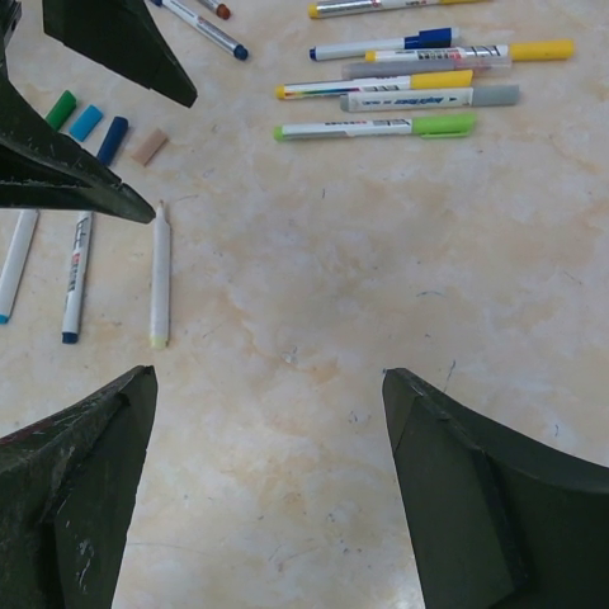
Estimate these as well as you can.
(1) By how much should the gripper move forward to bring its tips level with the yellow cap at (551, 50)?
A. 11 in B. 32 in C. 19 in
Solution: A. 11 in
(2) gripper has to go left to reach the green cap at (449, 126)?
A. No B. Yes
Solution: A. No
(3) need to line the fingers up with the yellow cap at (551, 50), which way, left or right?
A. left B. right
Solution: B. right
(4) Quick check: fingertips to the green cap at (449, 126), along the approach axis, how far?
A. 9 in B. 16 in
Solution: A. 9 in
